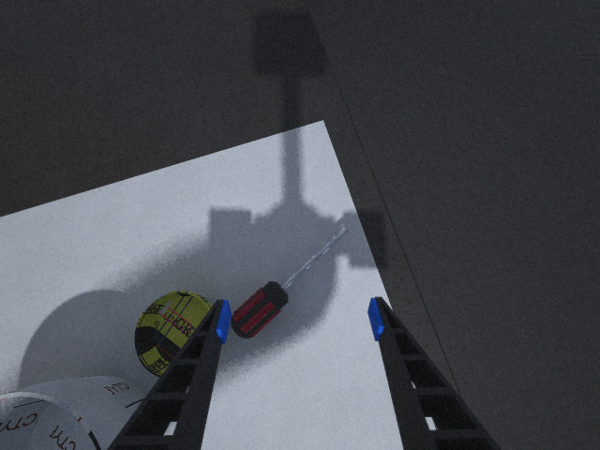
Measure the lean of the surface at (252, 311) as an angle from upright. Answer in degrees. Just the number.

82

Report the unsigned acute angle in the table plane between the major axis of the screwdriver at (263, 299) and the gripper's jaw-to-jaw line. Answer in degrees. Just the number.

41

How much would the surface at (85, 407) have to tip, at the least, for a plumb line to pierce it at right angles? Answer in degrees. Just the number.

87

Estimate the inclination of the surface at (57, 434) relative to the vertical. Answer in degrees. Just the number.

90

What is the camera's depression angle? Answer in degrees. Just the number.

77

